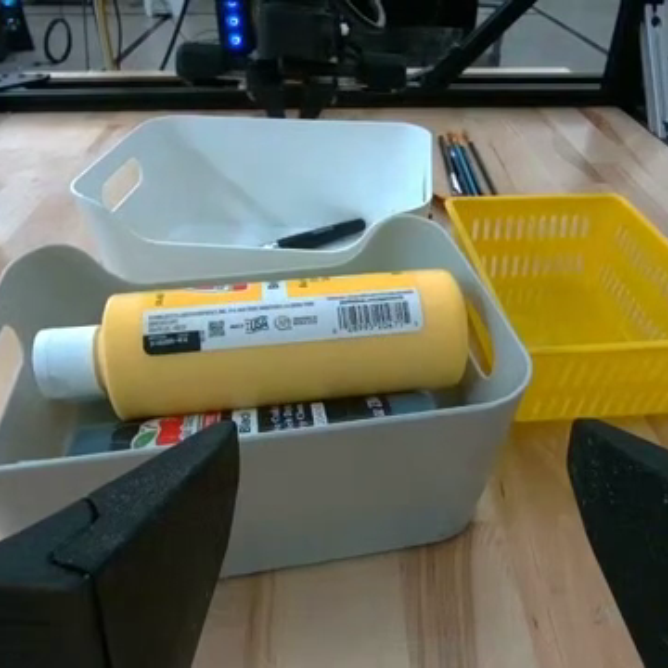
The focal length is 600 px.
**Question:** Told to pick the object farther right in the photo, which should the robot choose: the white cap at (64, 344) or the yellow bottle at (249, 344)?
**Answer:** The yellow bottle

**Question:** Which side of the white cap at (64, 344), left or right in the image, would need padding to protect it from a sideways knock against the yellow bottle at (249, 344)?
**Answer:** Right

